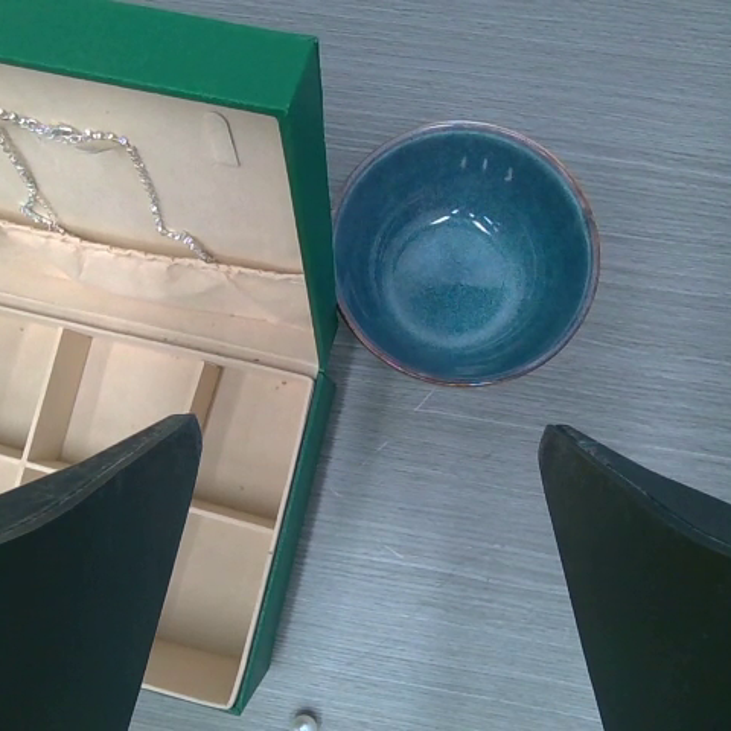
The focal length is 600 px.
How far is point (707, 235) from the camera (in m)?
0.37
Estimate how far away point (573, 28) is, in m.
0.39
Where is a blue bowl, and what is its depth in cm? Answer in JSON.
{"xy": [468, 235], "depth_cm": 35.8}
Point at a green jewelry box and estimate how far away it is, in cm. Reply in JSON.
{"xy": [47, 343], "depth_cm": 36.8}
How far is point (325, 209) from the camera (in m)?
0.22
